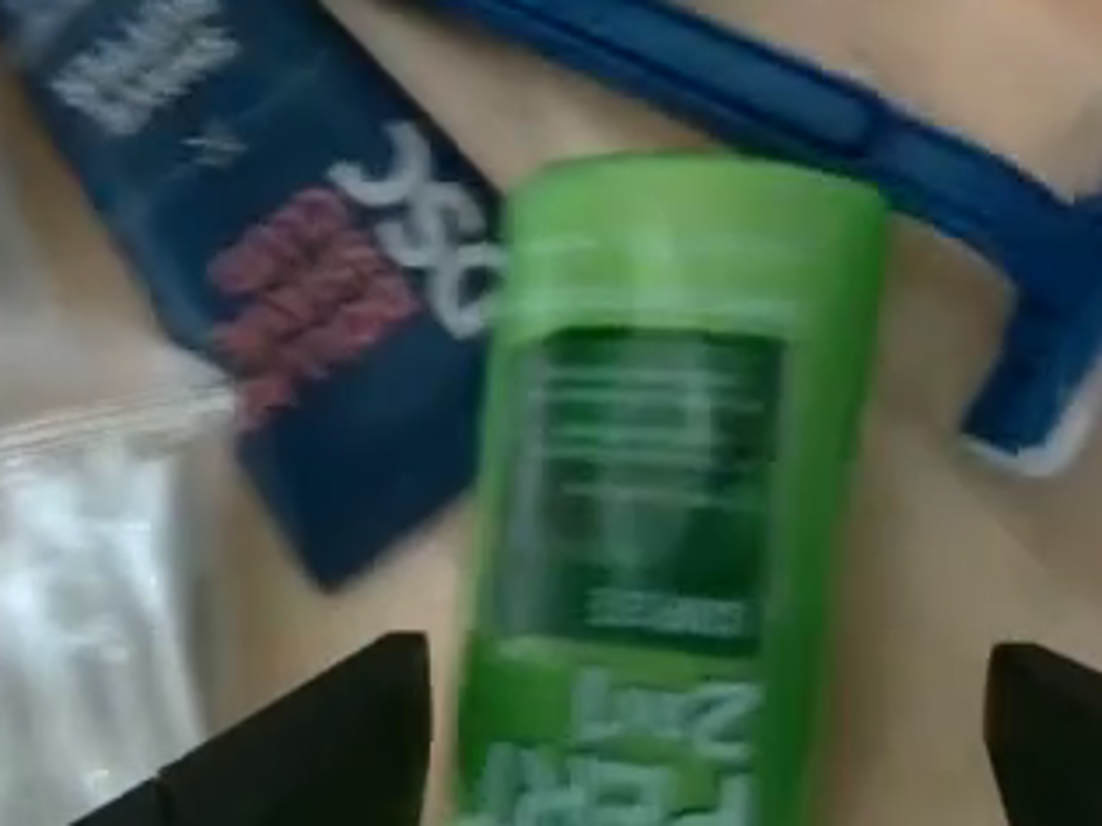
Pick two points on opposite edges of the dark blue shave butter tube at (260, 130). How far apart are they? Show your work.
Actual size ≈ 3.4 cm
Edge pixels: (106, 223), (373, 63)
Apparent size = √((373 - 106)² + (223 - 63)²) = 311 px
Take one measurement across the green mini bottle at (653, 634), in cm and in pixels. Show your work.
Actual size ≈ 3.1 cm
Edge pixels: (476, 615), (823, 654)
Apparent size = √((823 - 476)² + (654 - 615)²) = 349 px
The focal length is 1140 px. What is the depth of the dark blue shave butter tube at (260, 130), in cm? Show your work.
Depth = focal length × actual size / apparent size = 1140 × 3.4 / 311 = 12.5 cm
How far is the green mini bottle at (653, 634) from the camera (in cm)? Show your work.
Depth = focal length × actual size / apparent size = 1140 × 3.1 / 349 = 10.1 cm
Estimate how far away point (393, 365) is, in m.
0.123
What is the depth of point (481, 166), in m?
0.131
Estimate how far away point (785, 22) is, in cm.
12.6
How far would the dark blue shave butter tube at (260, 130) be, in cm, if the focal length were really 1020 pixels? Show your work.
Depth = focal length × actual size / apparent size = 1020 × 3.4 / 311 = 11.2 cm
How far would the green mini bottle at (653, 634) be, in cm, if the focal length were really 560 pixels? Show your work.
Depth = focal length × actual size / apparent size = 560 × 3.1 / 349 = 5.0 cm
